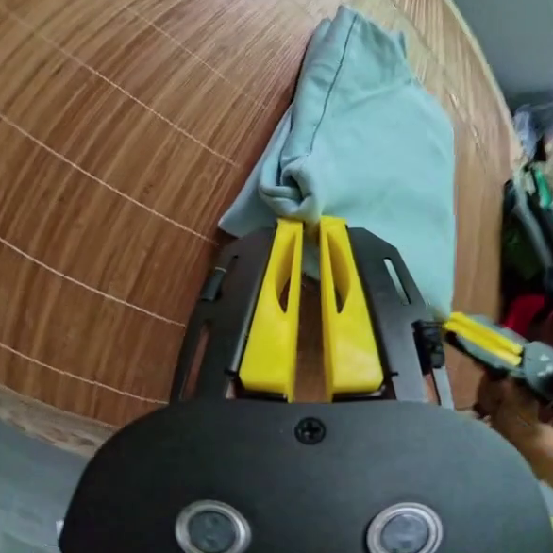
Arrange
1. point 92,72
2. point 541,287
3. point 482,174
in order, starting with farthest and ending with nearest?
point 541,287
point 482,174
point 92,72

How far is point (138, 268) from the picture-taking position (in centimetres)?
17.6

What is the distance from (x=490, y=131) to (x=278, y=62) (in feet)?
3.22

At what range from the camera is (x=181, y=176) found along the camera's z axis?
0.605 ft

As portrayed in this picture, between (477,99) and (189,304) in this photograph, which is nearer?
(189,304)

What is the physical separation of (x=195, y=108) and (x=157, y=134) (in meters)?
0.04

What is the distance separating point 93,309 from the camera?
0.16 m

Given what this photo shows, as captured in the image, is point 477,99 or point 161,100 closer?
point 161,100

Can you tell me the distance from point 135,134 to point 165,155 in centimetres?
2.8

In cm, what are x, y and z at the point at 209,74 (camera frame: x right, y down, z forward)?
(-6.2, -16.6, 17.9)

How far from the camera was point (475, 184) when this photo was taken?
0.55 m

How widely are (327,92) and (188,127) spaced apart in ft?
0.42

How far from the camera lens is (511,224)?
27.71 inches

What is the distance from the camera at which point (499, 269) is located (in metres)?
0.75

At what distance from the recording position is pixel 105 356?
168 millimetres

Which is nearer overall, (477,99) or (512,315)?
(477,99)

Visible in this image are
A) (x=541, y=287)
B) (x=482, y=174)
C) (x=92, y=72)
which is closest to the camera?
(x=92, y=72)

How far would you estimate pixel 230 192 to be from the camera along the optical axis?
0.21 m

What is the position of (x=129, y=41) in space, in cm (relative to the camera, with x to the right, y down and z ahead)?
(-12.4, -17.3, 13.7)

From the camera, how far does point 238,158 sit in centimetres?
20.5

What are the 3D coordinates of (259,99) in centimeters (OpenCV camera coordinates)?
(-2.0, -15.8, 20.7)

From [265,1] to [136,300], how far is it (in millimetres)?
322

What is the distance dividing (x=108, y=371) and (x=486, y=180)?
0.96 meters
